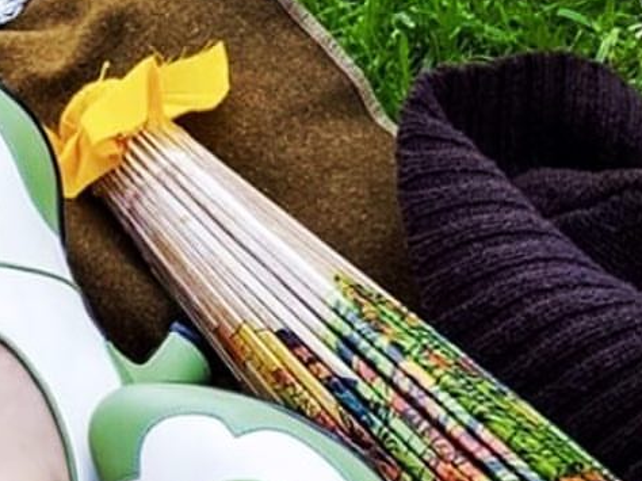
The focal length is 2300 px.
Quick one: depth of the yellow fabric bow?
About 100.2 cm.
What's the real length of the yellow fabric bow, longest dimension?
It measures roughly 8.7 cm.
